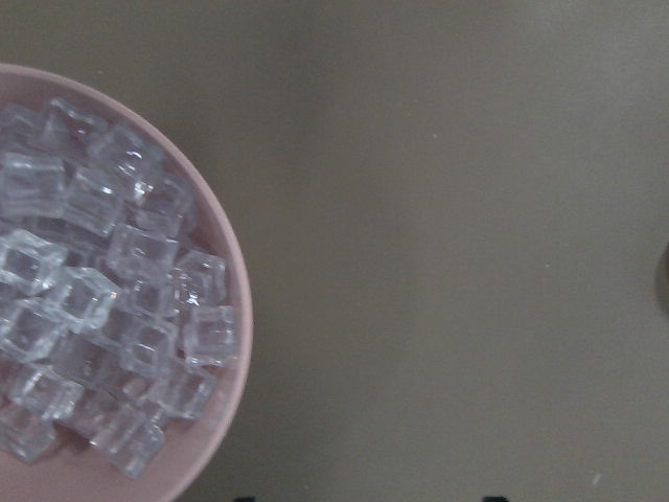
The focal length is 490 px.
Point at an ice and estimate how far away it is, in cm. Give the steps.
Position in the image: (31, 260)
Edges: (15, 287), (37, 237)
Span in pixels = √((37 − 15)² + (287 − 237)²) = 55 px
Real span ≈ 2.6 cm
Distance from the camera = focal length × real span ÷ span in pixels = 490 × 2.6 ÷ 55 = 23.2 cm
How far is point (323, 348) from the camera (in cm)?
31.9
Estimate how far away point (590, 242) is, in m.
0.341
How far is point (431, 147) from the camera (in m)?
0.321
